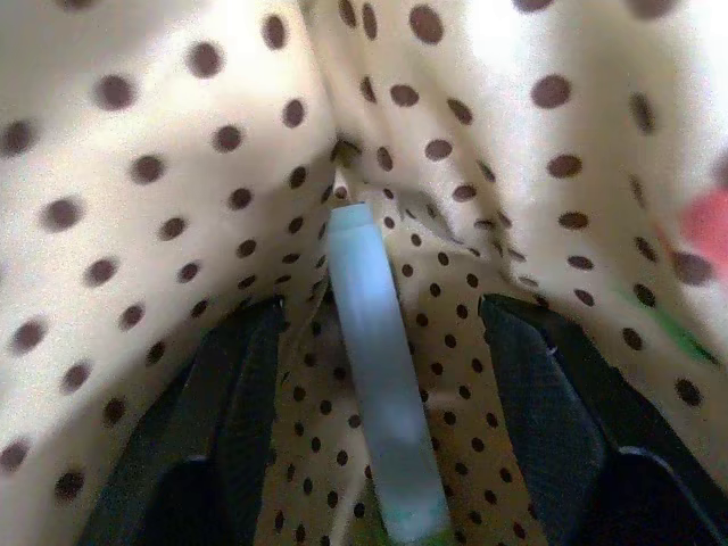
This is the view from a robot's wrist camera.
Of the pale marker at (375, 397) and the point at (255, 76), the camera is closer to the point at (255, 76).
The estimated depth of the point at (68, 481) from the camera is 6.5 cm.
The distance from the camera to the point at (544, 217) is 7.3 cm.
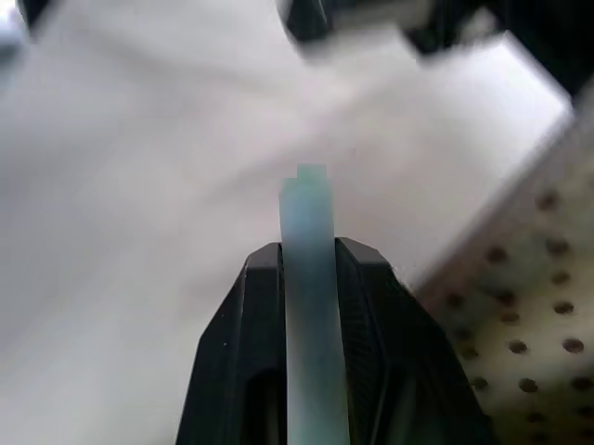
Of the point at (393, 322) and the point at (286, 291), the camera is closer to the point at (393, 322).
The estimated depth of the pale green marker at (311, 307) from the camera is 9.2 cm.
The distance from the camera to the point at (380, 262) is 8.0 cm.
